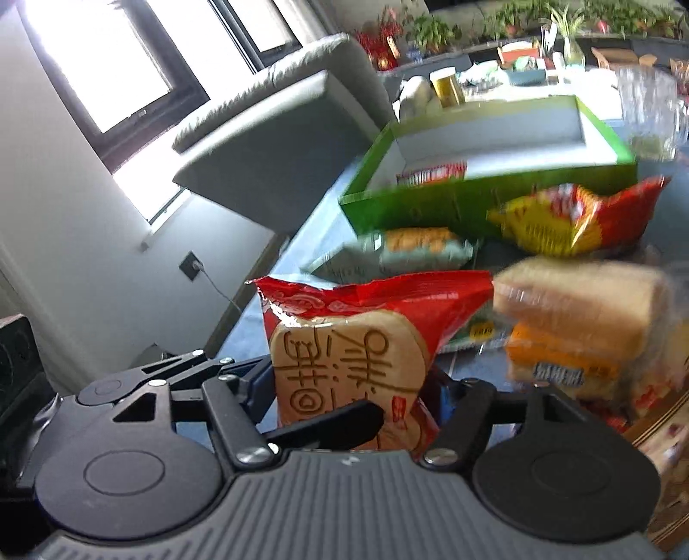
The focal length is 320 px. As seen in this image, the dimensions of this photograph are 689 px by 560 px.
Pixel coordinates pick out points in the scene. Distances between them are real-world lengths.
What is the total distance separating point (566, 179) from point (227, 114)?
0.71 meters

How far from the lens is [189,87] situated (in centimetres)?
114.0

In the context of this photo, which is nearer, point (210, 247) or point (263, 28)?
point (210, 247)

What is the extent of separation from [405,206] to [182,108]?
1.38 metres

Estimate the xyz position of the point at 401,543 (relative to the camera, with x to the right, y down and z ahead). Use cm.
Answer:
(0.8, 3.8, 3.5)

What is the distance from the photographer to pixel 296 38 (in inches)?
70.11

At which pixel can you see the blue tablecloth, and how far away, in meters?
(251, 331), 0.332 meters

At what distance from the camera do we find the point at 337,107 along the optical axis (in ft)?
1.74

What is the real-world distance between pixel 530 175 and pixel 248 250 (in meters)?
1.31

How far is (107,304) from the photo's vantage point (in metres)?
0.80

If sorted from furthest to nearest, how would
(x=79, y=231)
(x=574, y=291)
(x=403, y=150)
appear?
1. (x=79, y=231)
2. (x=403, y=150)
3. (x=574, y=291)

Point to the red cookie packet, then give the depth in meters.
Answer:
(361, 349), 0.099 meters

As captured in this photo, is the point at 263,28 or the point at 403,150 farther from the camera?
the point at 263,28

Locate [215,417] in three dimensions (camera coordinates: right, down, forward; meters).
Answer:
(-0.032, 0.032, 0.068)

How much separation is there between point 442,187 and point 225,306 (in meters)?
1.15

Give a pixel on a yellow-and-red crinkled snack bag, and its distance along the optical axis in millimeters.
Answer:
(572, 219), 166 millimeters

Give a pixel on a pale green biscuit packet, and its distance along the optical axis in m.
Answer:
(413, 250), 0.216 m

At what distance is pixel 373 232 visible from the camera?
307 millimetres

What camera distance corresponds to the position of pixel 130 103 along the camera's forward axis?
938mm

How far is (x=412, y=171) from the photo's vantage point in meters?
0.41

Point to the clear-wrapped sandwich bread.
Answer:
[581, 318]

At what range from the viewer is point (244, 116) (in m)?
0.60

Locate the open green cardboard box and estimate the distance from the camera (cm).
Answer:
[486,194], 23.1 cm
